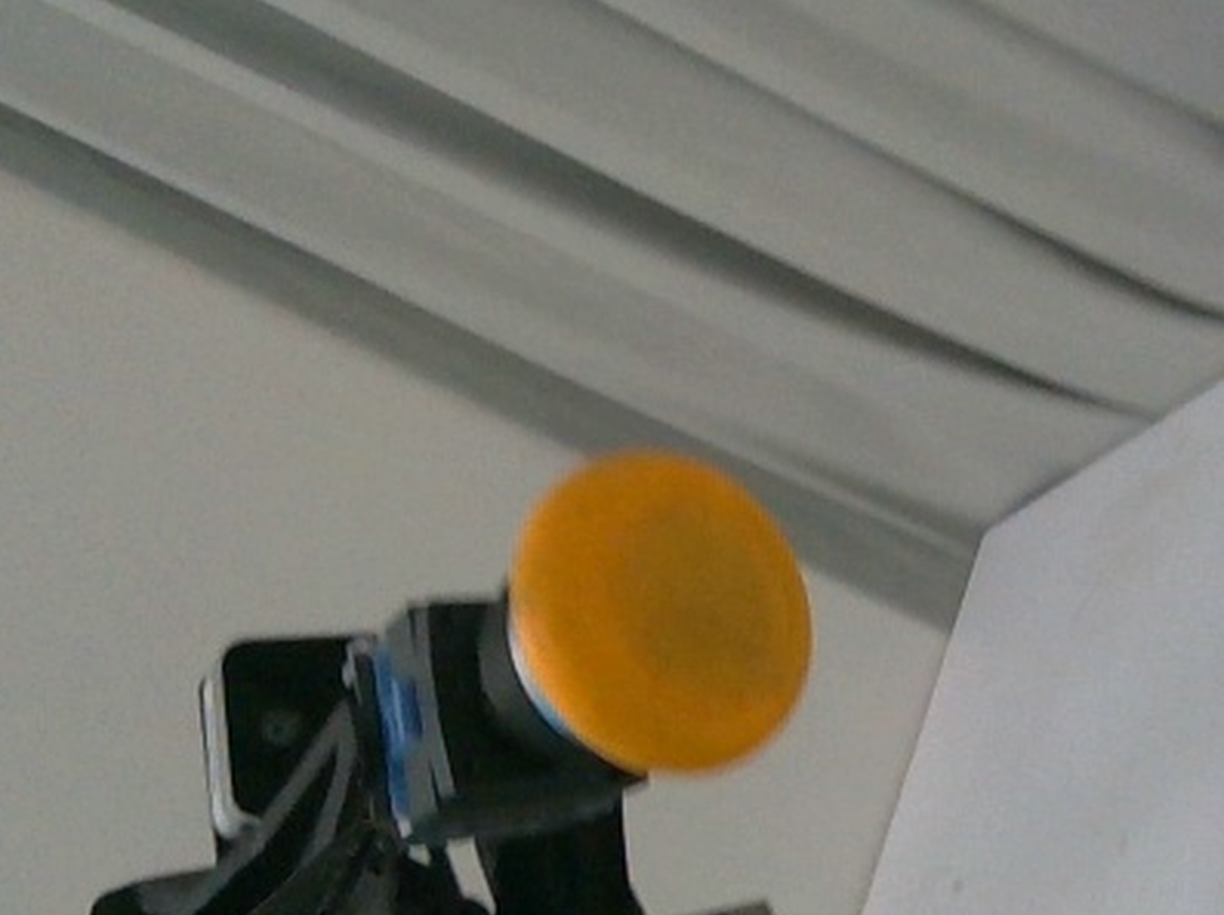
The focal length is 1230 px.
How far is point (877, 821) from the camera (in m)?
0.913
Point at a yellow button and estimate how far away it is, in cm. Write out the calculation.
Location: (655, 589)
Endpoints: (652, 453), (667, 770)
Size in pixels = √((667 - 652)² + (770 - 453)²) = 317 px
True size ≈ 3.8 cm
Distance = focal length × true size / size in pixels = 1230 × 3.8 / 317 = 14.7 cm
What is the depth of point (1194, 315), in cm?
65.3
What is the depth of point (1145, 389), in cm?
72.7
